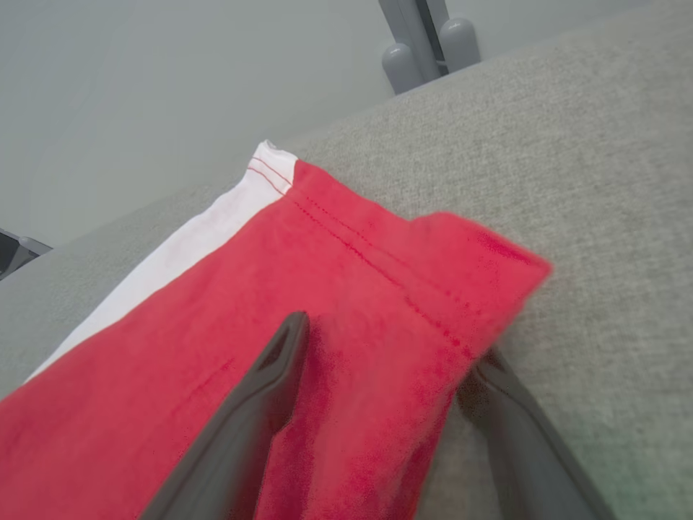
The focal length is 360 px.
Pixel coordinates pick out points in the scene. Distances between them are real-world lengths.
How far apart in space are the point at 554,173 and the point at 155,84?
0.603 metres

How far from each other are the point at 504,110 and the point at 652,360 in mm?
84

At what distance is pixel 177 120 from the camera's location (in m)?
0.595

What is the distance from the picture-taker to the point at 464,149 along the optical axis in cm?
11.2

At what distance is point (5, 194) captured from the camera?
794 millimetres

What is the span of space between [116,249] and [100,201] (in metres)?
0.701

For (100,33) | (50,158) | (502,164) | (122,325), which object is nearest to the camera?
(502,164)

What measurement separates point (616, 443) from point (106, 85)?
27.36 inches

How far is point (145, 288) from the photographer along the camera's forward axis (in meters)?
0.165

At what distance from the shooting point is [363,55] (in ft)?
1.568

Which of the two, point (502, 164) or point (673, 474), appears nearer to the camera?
point (673, 474)

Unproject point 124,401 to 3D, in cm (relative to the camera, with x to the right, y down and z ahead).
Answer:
(-7.6, 4.8, 12.3)

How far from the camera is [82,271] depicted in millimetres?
228

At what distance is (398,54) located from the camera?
46.5 centimetres

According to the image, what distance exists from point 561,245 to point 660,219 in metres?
0.019

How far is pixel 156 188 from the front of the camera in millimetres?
742

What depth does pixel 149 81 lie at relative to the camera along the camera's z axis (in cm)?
54.1

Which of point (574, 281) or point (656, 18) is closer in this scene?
point (574, 281)

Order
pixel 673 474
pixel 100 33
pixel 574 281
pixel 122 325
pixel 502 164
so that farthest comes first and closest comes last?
pixel 100 33 → pixel 122 325 → pixel 502 164 → pixel 574 281 → pixel 673 474

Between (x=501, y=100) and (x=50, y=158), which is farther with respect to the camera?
(x=50, y=158)

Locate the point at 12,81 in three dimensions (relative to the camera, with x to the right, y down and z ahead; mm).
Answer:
(-490, -262, 556)

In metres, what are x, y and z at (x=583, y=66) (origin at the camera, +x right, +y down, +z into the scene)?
(0.071, -0.058, 0.105)

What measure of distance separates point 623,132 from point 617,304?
47 mm
